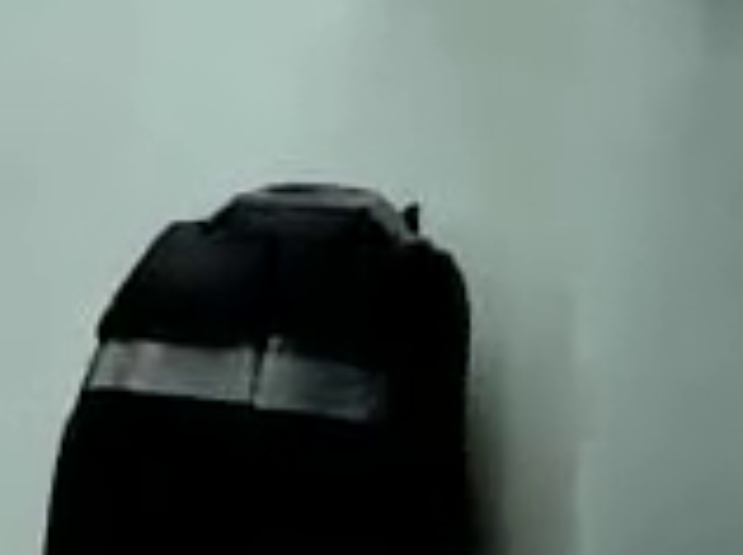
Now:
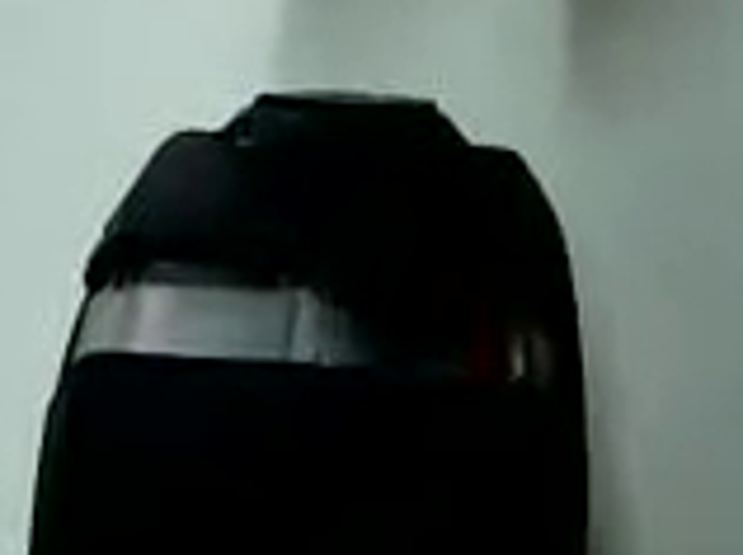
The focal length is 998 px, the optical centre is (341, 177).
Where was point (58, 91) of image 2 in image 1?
[112, 149]
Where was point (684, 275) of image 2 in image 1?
[651, 332]
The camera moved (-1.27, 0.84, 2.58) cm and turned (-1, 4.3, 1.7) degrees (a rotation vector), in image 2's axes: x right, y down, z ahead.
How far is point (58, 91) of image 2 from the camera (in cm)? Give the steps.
Same point in image 1: (112, 149)
Lens distortion: too large to triangulate
Estimated depth ≈ 19.1 cm
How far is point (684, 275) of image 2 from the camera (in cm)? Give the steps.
Same point in image 1: (651, 332)
Lens distortion: too large to triangulate
Estimated depth ≈ 16.7 cm
